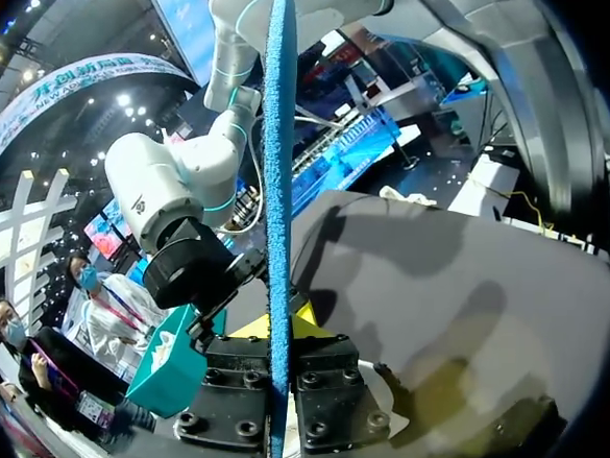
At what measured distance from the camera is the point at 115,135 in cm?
358.7

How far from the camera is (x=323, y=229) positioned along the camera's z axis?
684 millimetres

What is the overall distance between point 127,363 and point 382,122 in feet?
10.18

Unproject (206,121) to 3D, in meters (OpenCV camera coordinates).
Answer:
(-0.977, -1.103, 1.896)

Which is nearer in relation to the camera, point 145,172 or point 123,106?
point 145,172

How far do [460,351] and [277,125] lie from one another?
267mm

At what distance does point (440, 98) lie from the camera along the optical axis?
1506 mm

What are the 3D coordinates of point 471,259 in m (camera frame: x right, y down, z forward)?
(0.234, 0.040, 0.242)

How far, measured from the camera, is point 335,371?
0.224 ft

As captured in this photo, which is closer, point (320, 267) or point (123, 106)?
point (320, 267)

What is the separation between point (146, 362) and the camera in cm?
48.3

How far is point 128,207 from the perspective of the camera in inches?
7.71

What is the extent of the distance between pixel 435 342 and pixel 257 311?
480 millimetres

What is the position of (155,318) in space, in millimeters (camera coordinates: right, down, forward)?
(-828, 500, 954)

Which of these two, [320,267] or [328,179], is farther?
[328,179]

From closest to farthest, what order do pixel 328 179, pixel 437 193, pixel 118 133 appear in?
pixel 437 193 < pixel 328 179 < pixel 118 133

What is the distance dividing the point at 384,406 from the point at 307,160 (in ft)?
7.87

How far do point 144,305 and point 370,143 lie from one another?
8.567 ft

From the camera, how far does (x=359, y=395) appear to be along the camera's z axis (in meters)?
0.06

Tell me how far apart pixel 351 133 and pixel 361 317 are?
94.60 inches

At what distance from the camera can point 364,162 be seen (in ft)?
8.03

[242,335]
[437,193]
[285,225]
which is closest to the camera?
[285,225]

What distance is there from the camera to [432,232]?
0.34 meters
